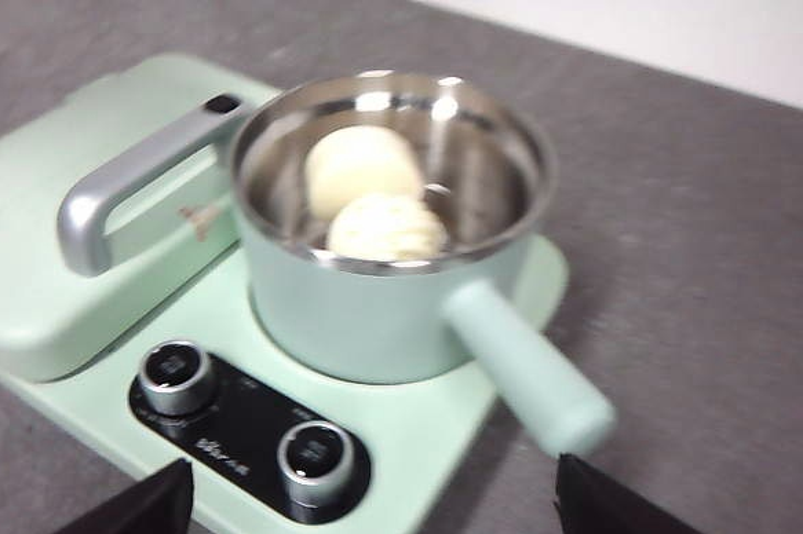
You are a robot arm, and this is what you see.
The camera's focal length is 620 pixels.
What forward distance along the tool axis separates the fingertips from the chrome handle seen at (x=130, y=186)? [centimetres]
Close to 21.4 cm.

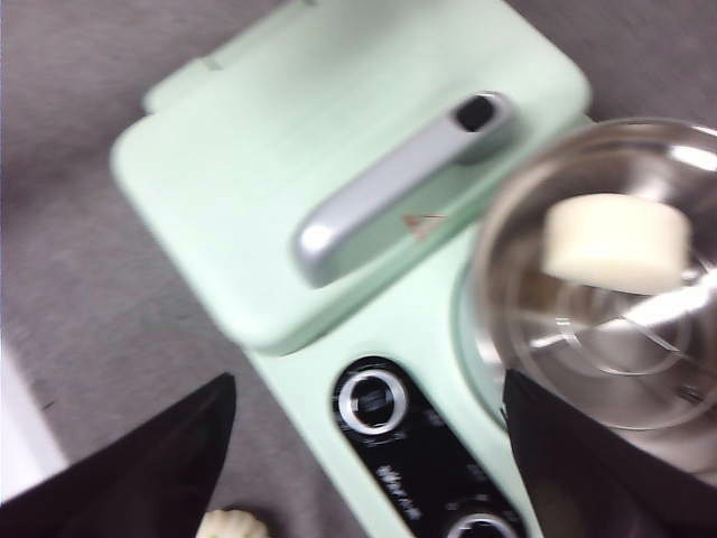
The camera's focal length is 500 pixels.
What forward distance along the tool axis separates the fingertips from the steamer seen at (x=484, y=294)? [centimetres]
Close to 8.9 cm.

